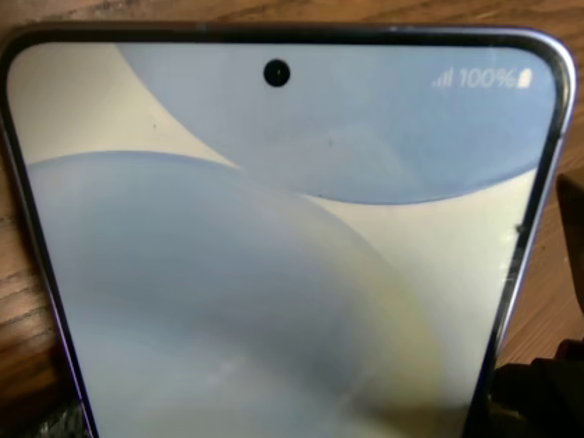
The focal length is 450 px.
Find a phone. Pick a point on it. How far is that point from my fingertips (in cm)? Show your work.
Where the fingertips would meet: pixel (280, 412), depth: about 9.5 cm
Phone: pixel (282, 176), depth: about 6.8 cm
Forward = object depth - fingertip depth = 6.8 - 9.5 = -2.7 cm
Right of the fingertips: about 0.1 cm
Down from the fingertips: about -4.5 cm
Total distance = sqrt(forward^2 + right^2 + down^2) = sqrt((-2.7)^2 + 0.1^2 + (-4.5)^2) = 5.2 cm
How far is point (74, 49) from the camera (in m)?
0.06
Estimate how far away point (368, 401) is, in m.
0.09
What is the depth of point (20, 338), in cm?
8.3
